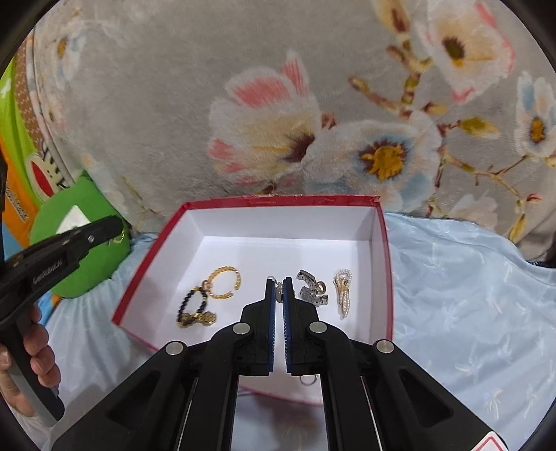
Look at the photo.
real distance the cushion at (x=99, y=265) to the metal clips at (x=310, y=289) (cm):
50.4
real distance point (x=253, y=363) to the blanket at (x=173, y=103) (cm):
32.4
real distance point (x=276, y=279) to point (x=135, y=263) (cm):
33.8
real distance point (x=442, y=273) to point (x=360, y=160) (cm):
20.5
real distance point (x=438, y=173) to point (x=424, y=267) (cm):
14.5
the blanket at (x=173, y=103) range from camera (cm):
24.1
